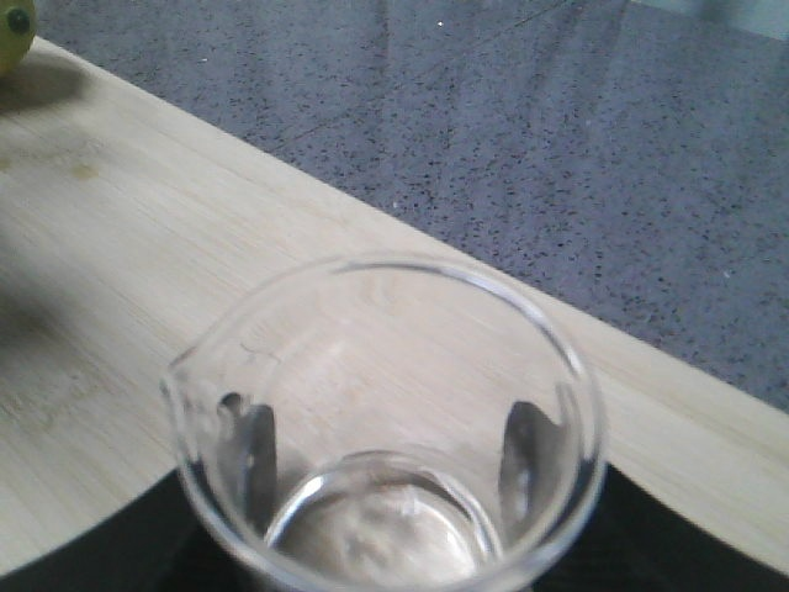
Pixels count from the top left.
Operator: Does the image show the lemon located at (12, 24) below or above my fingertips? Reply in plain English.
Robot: The lemon located at (12, 24) appears above the fingertips in the image.
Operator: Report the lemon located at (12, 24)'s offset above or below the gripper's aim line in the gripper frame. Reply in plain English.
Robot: The gripper's vertical error to the lemon located at (12, 24), expressed in its own frame, is 3.2 inches up.
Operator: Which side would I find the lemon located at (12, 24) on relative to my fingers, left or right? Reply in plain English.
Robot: Aligning the TCP with the lemon located at (12, 24) requires a shift to the left.
